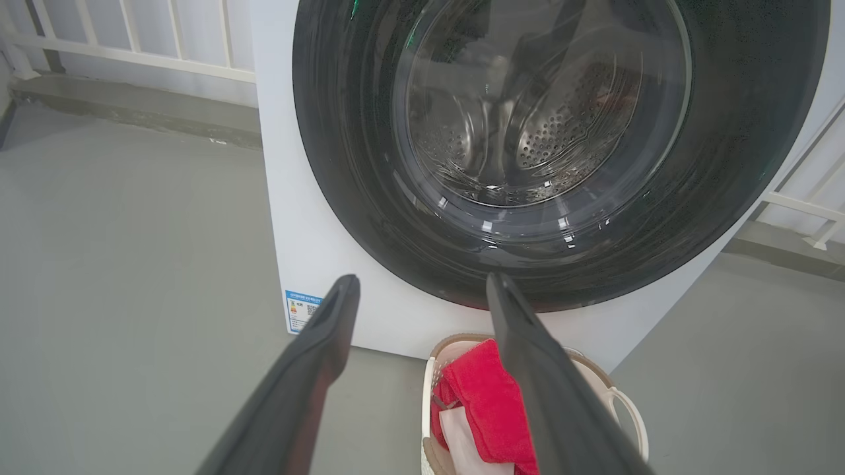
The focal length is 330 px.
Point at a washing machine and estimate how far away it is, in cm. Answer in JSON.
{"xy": [544, 140], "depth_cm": 39.6}
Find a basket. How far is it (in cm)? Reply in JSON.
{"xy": [459, 344], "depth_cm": 51.2}
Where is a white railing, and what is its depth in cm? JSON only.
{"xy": [201, 68], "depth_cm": 112.9}
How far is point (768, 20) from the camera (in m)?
0.243
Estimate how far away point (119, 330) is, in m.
0.582
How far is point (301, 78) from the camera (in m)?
0.326
